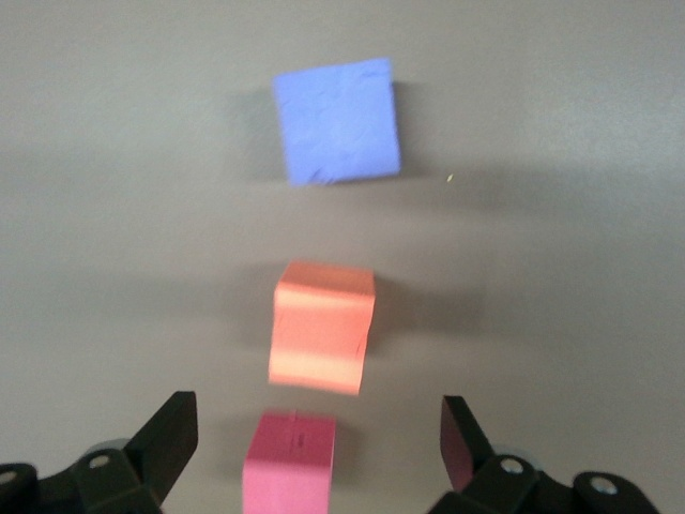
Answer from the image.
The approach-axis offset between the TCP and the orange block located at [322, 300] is 9.3 centimeters.
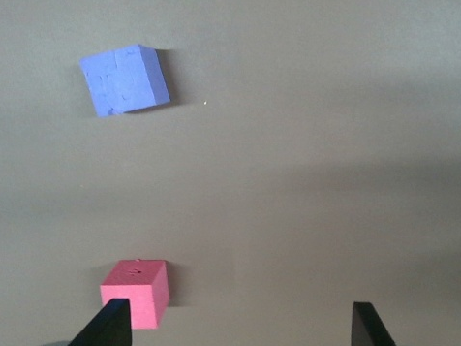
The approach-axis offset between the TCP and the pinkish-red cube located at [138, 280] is 26.5 centimeters.
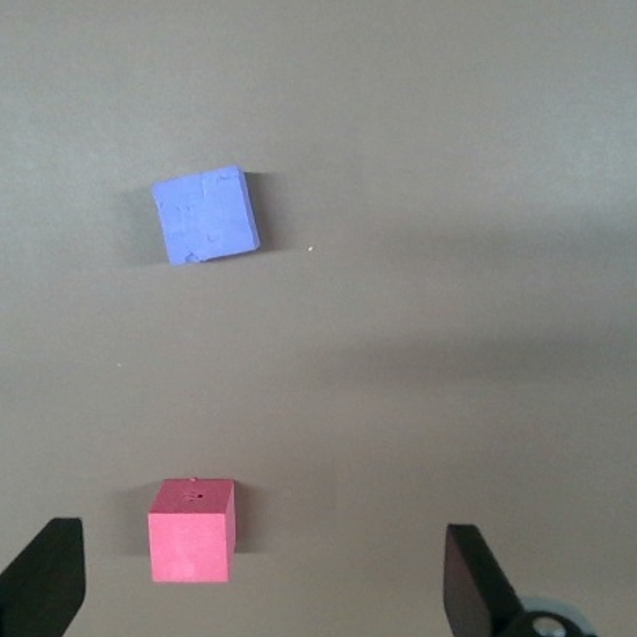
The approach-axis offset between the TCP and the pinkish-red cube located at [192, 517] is 29.6 centimeters.
